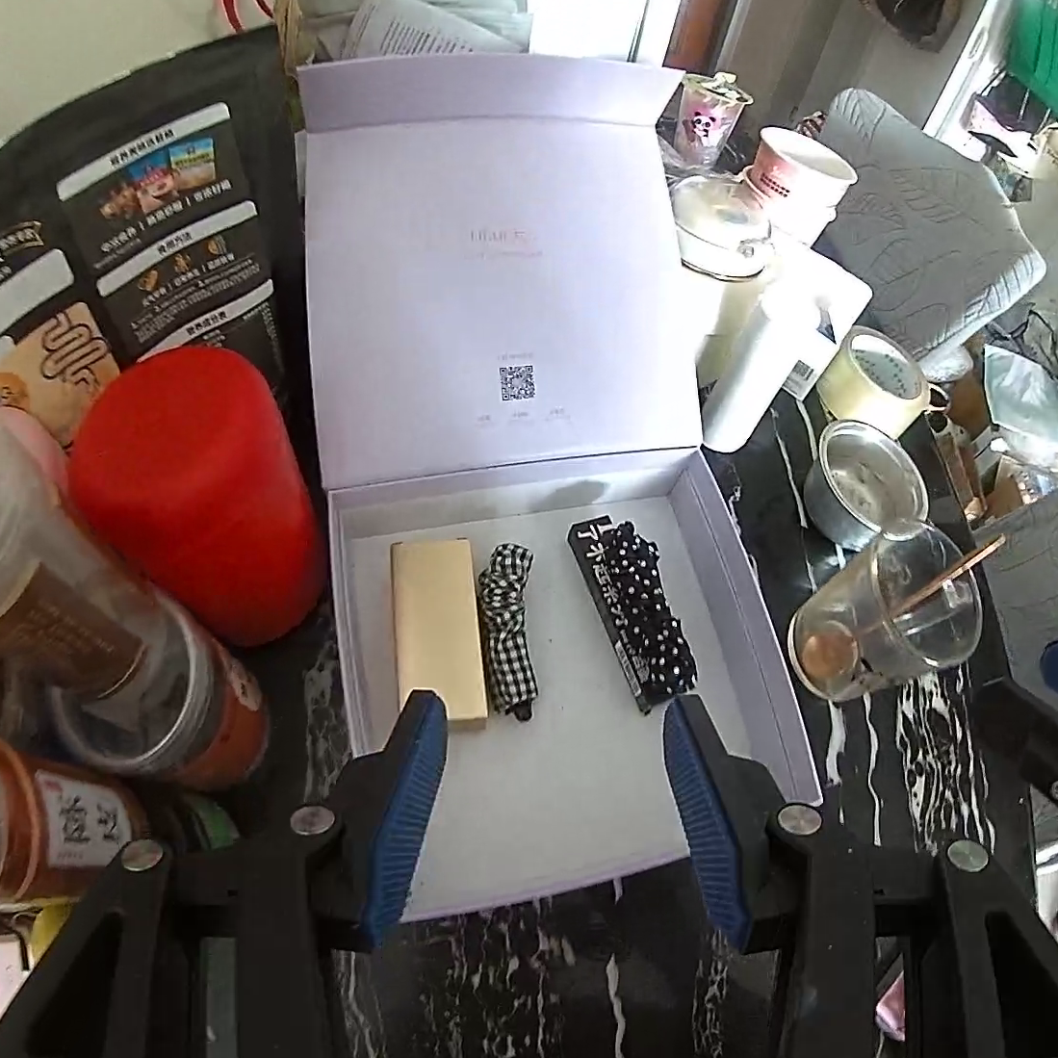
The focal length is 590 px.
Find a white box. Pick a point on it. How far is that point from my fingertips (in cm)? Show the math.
Where the fingertips would meet: at (547, 707), depth ≈ 13.1 cm
White box: at (490, 220), depth ≈ 30.1 cm
Ahead = object depth − fingertip depth = 30.1 − 13.1 = 17.0 cm
Right of the fingertips ≈ -3.3 cm
Down from the fingertips ≈ -22.6 cm
Total distance = √(ahead² + right² + down²) = √(17.0² + (-3.3)² + (-22.6)²) = 28.5 cm
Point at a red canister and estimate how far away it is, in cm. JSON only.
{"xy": [185, 473], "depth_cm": 19.6}
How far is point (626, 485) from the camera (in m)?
0.37
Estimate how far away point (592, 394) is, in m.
0.33
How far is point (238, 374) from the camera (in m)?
0.22
